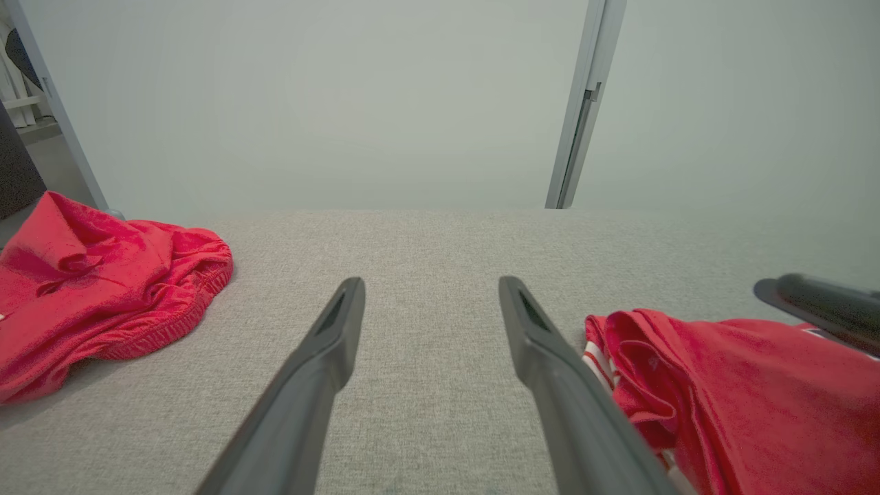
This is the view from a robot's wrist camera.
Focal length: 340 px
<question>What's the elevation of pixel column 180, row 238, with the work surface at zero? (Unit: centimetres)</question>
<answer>about 2.3 centimeters</answer>
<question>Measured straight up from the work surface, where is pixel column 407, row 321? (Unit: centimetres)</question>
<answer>about 0.0 centimeters</answer>
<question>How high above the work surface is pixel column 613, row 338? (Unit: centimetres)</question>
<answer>about 3.8 centimeters</answer>
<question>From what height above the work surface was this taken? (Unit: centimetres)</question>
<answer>about 17.9 centimeters</answer>
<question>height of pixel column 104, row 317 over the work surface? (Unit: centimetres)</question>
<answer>about 3.0 centimeters</answer>
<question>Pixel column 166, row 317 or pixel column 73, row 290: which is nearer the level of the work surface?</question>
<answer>pixel column 166, row 317</answer>
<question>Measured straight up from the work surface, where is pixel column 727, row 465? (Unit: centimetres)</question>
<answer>about 4.1 centimeters</answer>
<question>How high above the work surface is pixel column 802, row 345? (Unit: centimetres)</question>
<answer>about 4.8 centimeters</answer>
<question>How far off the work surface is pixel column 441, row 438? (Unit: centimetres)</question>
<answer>about 0.0 centimeters</answer>
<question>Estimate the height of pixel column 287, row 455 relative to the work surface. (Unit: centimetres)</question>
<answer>about 12.0 centimeters</answer>
